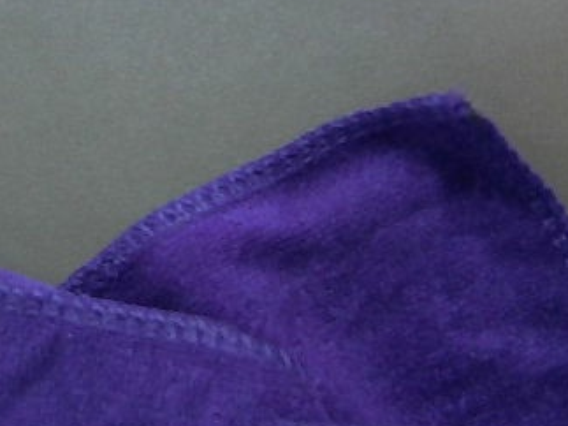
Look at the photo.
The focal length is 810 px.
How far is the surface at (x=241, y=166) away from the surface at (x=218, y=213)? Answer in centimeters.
1.1 cm.
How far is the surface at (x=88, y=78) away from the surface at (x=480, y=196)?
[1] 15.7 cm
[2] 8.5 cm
2
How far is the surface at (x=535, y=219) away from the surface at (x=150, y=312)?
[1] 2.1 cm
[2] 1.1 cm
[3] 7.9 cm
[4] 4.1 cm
3
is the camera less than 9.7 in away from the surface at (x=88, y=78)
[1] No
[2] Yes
2
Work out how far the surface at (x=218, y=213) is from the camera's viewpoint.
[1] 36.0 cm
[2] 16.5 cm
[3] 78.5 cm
2
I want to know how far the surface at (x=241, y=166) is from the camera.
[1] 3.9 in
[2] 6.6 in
2
